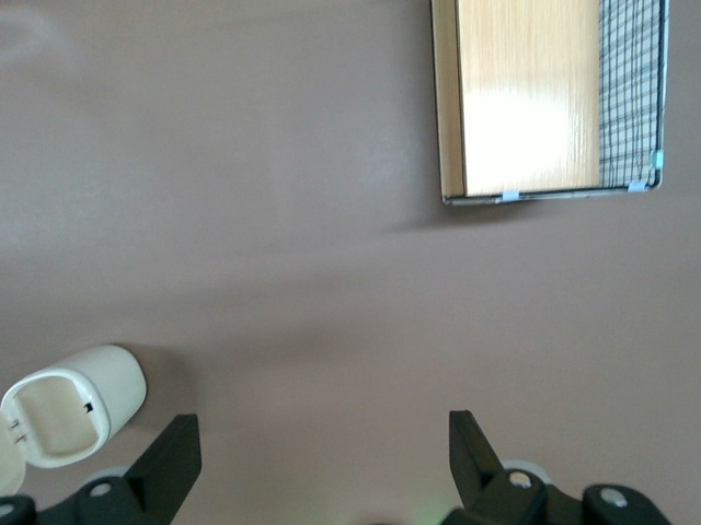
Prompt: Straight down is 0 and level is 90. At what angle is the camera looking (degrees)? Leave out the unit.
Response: 7

